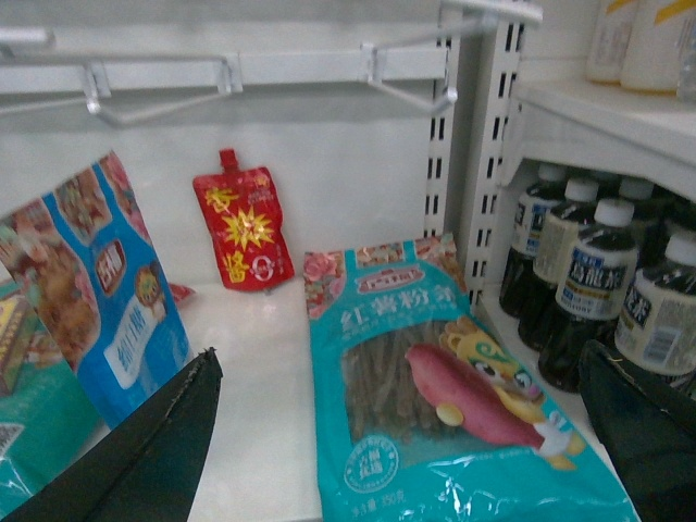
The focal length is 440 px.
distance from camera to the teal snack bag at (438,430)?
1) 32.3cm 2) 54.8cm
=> 1) 32.3cm
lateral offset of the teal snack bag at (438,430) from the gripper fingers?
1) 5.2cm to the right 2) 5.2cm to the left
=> 1) 5.2cm to the right
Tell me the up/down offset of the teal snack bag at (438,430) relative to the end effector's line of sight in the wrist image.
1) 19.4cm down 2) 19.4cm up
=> 1) 19.4cm down
